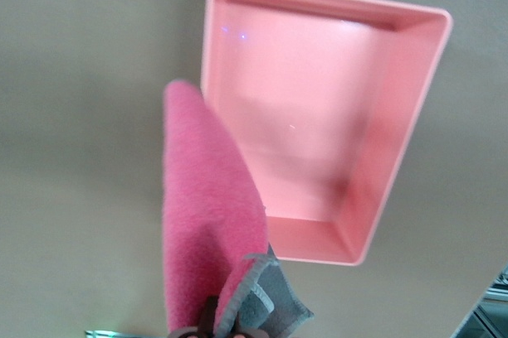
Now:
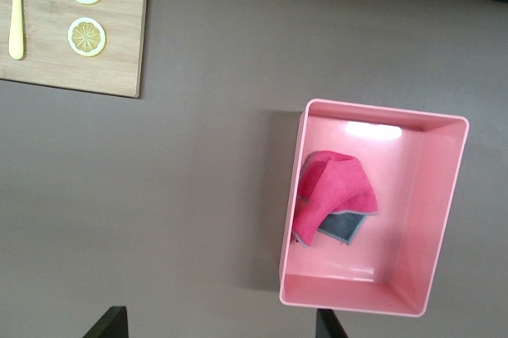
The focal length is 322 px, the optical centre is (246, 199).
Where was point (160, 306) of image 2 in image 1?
[77, 243]
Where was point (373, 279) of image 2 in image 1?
[317, 215]
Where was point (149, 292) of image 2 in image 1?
[61, 228]
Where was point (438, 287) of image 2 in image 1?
[390, 225]
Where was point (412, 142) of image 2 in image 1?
[378, 46]
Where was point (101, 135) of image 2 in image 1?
out of view
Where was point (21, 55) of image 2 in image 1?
out of view
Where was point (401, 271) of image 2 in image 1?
[348, 209]
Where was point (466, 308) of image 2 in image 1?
[418, 246]
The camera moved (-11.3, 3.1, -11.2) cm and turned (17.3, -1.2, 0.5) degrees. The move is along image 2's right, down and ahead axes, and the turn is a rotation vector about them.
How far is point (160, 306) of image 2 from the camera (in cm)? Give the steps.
In image 1: (77, 243)
Lens distortion: small
With the camera's turn undone = (77, 243) rotated by (-17.3, 1.2, -0.5) degrees = (71, 350)
Disparity in x = 71 - 160 = -89 px
Pixels from centre = 71 - 246 = -175 px
Depth = (focal length * move right - pixels from centre * move ahead) / disparity = (322 * (-11.3) - (-175) * (-11.2)) / (-89) = (-3638.6 - 1960) / (-89) = -5598.6 / (-89) = 62.9 cm
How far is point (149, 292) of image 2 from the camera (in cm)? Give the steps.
In image 1: (61, 228)
Lens distortion: small
With the camera's turn undone = (61, 228) rotated by (-17.3, 1.2, -0.5) degrees = (57, 333)
Disparity in x = 57 - 149 = -92 px
Pixels from centre = 57 - 246 = -189 px
Depth = (focal length * move right - pixels from centre * move ahead) / disparity = (322 * (-11.3) - (-189) * (-11.2)) / (-92) = (-3638.6 - 2116.8) / (-92) = -5755.4 / (-92) = 62.6 cm
